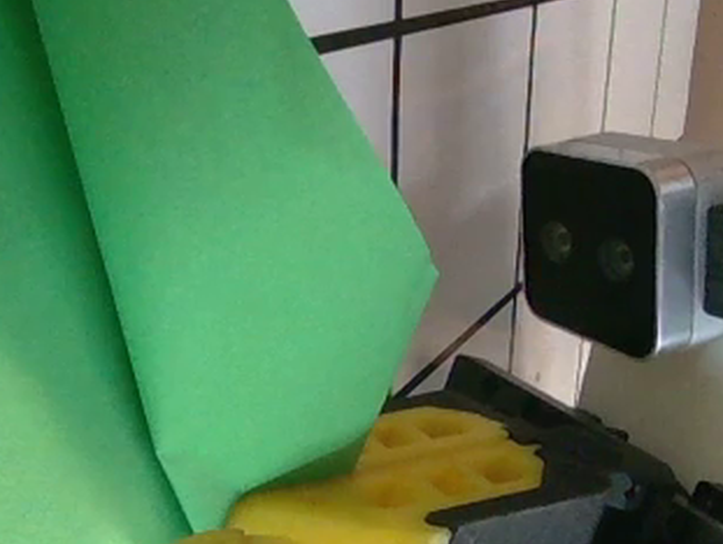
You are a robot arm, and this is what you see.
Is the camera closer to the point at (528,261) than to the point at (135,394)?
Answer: no
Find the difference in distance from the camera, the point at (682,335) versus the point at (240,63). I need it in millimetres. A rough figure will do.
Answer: Just about 84 mm.
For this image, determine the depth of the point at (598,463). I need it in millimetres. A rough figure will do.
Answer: Approximately 191 mm.
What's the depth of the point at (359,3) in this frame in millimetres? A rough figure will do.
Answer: It's roughly 202 mm from the lens.
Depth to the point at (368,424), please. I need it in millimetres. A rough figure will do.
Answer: It's 165 mm away.
